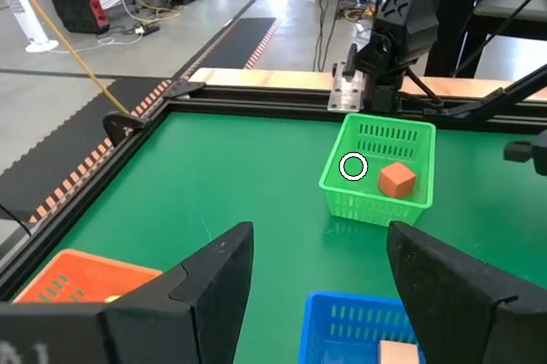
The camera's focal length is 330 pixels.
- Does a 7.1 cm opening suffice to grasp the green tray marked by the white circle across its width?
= No
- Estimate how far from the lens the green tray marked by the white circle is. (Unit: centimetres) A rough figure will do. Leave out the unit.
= 44
